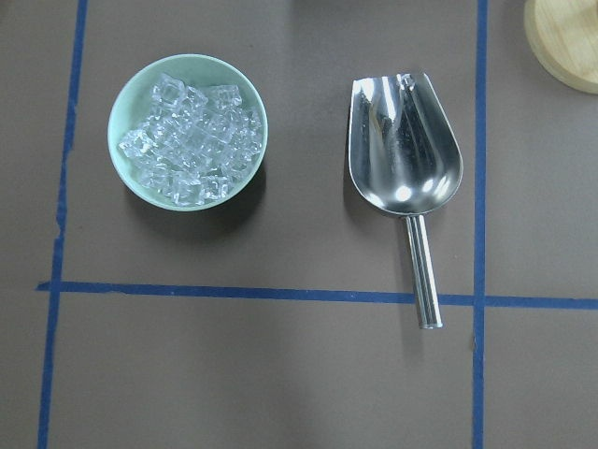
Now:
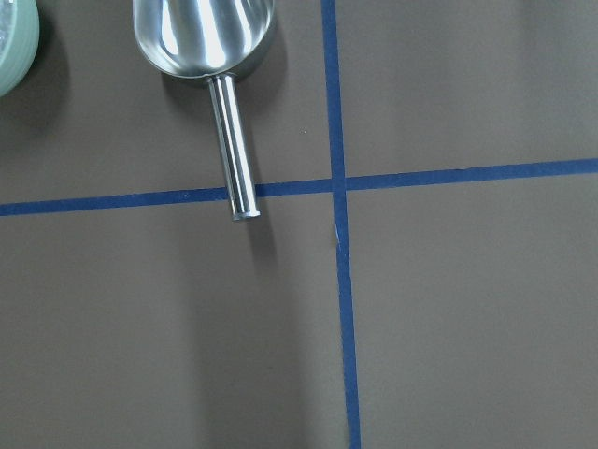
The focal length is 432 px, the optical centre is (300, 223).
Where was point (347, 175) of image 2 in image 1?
[486, 294]
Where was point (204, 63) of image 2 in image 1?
[397, 200]
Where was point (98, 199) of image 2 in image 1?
[276, 291]
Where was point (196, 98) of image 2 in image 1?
[369, 218]
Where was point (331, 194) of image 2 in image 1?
[472, 307]
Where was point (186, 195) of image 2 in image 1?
[352, 295]
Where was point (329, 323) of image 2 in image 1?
[462, 414]
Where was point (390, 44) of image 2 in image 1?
[525, 198]
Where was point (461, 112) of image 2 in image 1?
[575, 256]
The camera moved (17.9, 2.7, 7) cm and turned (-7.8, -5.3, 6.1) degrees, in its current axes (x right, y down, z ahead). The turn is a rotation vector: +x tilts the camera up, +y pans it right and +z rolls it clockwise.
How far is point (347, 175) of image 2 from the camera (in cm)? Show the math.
Match in image 1: (486, 294)
Lens distortion: small
With the camera's turn undone = (486, 294) rotated by (7.8, 5.3, -6.1) degrees = (537, 214)
Disparity in x = 537 - 347 = 190 px
Pixels from centre = 537 - 300 = 237 px
Depth = (focal length * move right - pixels from centre * move ahead) / disparity = (432 * 17.9 - 237 * 7) / 190 = (7732.8 - 1659) / 190 = 6073.8 / 190 = 32.0 cm
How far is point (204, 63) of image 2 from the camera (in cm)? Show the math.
Match in image 1: (397, 200)
Lens distortion: small
With the camera's turn undone = (397, 200) rotated by (7.8, 5.3, -6.1) degrees = (436, 126)
Disparity in x = 436 - 204 = 232 px
Pixels from centre = 436 - 300 = 136 px
Depth = (focal length * move right - pixels from centre * move ahead) / disparity = (432 * 17.9 - 136 * 7) / 232 = (7732.8 - 952) / 232 = 6780.8 / 232 = 29.2 cm
